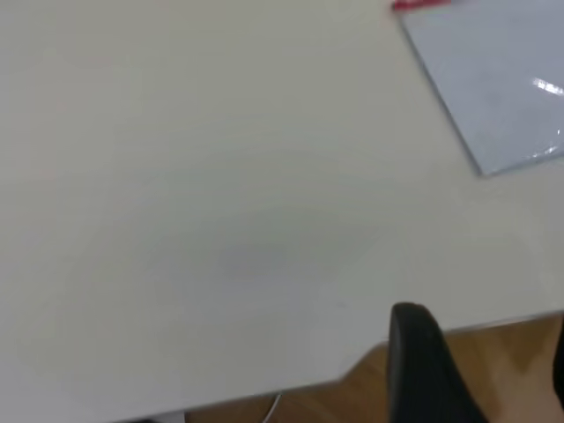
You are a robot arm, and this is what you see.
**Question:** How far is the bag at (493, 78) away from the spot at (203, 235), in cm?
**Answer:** 35.1 centimeters.

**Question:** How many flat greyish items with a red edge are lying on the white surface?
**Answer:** Just one

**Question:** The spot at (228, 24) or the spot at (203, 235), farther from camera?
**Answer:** The spot at (228, 24).

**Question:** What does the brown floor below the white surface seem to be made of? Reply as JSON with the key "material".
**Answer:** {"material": "wood"}

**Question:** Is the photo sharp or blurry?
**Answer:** The photo is rather soft and blurry, without crisp detail.

